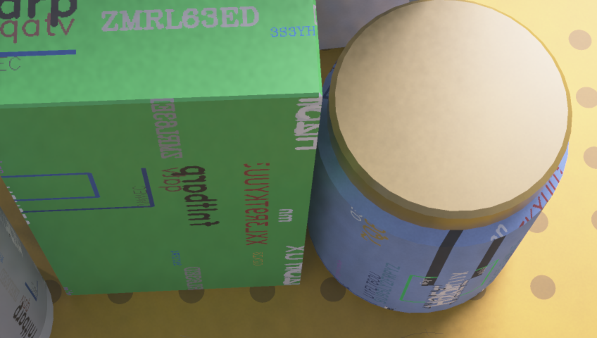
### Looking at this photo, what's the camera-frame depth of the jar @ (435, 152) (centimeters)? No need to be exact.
37

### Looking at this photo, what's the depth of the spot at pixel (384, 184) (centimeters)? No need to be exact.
36

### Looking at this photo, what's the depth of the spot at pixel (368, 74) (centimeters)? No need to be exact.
38

